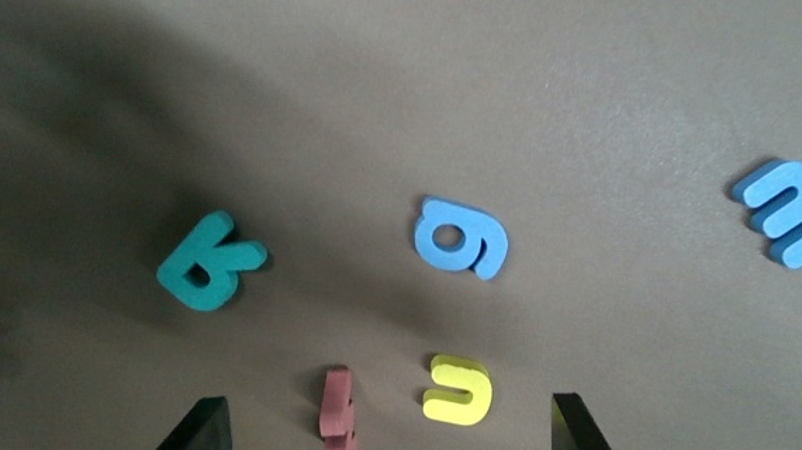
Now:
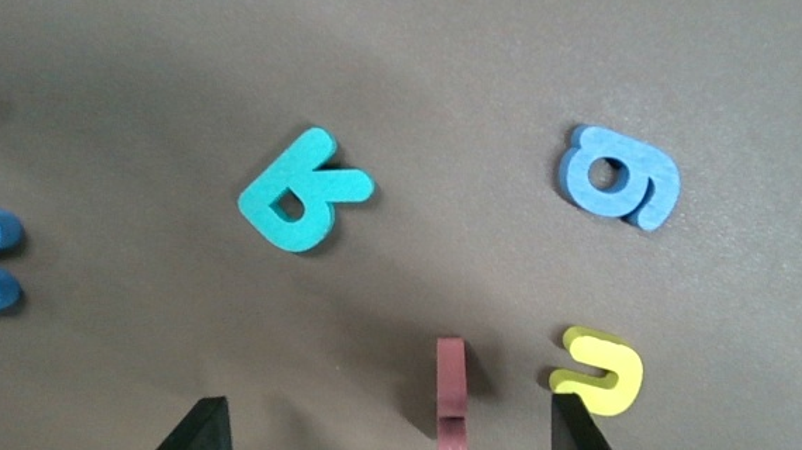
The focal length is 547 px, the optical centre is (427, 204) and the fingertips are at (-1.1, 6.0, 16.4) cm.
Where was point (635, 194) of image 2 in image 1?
[472, 252]
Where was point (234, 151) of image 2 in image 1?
[151, 232]
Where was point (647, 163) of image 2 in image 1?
[480, 227]
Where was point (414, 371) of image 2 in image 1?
[310, 398]
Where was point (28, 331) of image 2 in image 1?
[2, 381]
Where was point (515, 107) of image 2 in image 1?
[373, 184]
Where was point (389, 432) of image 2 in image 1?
[293, 447]
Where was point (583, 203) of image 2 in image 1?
[430, 261]
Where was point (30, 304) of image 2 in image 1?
[0, 361]
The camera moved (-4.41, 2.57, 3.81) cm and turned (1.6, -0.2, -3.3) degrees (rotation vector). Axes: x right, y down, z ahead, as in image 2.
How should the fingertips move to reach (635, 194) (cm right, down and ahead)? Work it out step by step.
In image 1: (472, 252)
Lens distortion: small
Without the rotation = (472, 252) rotated by (-1.6, 0.2, 3.3) degrees = (471, 270)
Shift in x = 471 - 635 = -164 px
Pixels from centre = 471 - 427 = 44 px
Depth = (focal length * move right - pixels from centre * move ahead) / shift = (547 * (-4.41) - 44 * 3.81) / (-164) = (-2412.27 - 167.64) / (-164) = -2579.91 / (-164) = 15.7 cm
Right of the camera = (x - centre x) * depth / focal length = (635 - 427) * 15.7 / 547 = 6.0 cm
Down from the camera = (y - centre y) * depth / focal length = (194 - 204) * 15.7 / 547 = -0.3 cm
From the fingertips = (right, down, depth) - fingertips = (6.0, -0.3, 15.7) - (-1.1, 6.0, 16.4) = (7.1, -6.3, -0.7) cm
Between the fingers? no
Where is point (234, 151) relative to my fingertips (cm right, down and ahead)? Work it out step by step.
In image 1: (151, 232)
Lens distortion: small
Without the rotation = (151, 232) rotated by (-1.6, 0.2, 3.3) degrees = (151, 231)
Shift in x = 151 - 234 = -83 px
Pixels from centre = 151 - 427 = -276 px
Depth = (focal length * move right - pixels from centre * move ahead) / shift = (547 * (-4.41) - (-276) * 3.81) / (-83) = (-2412.27 - (-1051.56)) / (-83) = -1360.71 / (-83) = 16.4 cm
Right of the camera = (x - centre x) * depth / focal length = (234 - 427) * 16.4 / 547 = -5.8 cm
Down from the camera = (y - centre y) * depth / focal length = (151 - 204) * 16.4 / 547 = -1.6 cm
From the fingertips = (right, down, depth) - fingertips = (-5.8, -1.6, 16.4) - (-1.1, 6.0, 16.4) = (-4.7, -7.6, 0.0) cm
Between the fingers? no
